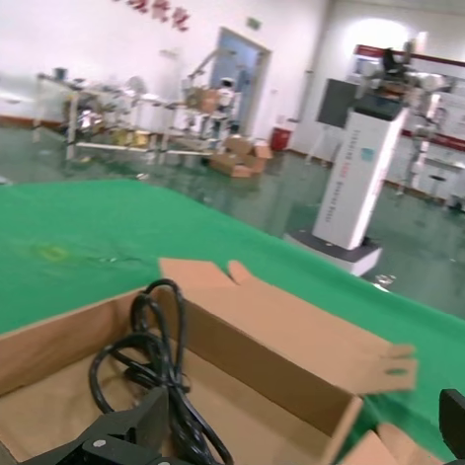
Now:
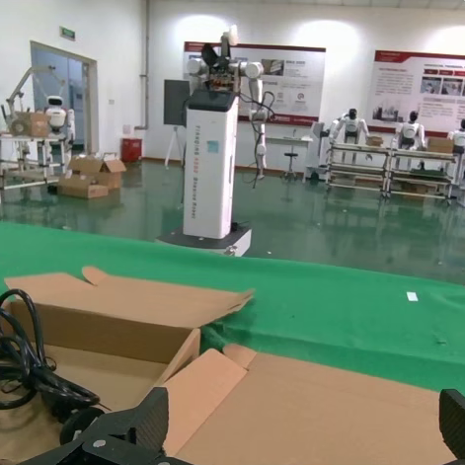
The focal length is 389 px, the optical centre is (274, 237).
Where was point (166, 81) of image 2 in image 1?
[329, 80]
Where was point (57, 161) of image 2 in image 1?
[215, 137]
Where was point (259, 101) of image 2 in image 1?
[427, 116]
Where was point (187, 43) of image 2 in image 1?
[359, 46]
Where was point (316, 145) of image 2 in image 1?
out of view
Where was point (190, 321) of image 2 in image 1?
[344, 377]
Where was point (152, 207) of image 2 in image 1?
[285, 199]
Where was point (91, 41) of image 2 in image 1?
[271, 34]
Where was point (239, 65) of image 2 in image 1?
[416, 75]
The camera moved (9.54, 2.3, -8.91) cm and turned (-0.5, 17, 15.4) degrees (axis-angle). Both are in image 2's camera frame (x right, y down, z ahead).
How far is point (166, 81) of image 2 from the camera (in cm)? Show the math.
Match in image 1: (329, 80)
Lens distortion: small
With the camera's turn undone = (329, 80) rotated by (0.5, -17, -15.4) degrees = (169, 80)
Shift in x = 169 - 166 = 3 px, too small to triangulate
Estimated depth ≈ 656.8 cm
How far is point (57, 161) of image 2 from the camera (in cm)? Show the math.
Match in image 1: (215, 137)
Lens distortion: small
With the camera's turn undone = (215, 137) rotated by (0.5, -17, -15.4) degrees = (59, 160)
Shift in x = 59 - 57 = 2 px, too small to triangulate
Estimated depth ≈ 522.2 cm
